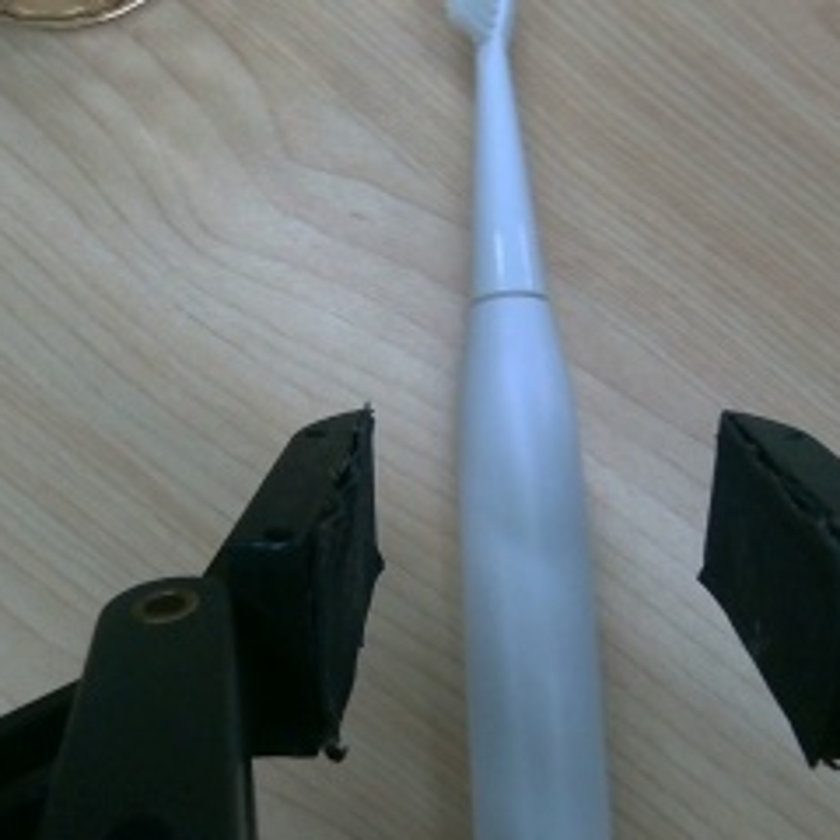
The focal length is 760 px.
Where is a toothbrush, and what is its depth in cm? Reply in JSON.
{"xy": [537, 771], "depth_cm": 13.2}
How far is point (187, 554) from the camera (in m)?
0.156
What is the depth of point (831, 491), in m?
0.078
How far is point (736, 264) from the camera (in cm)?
16.9
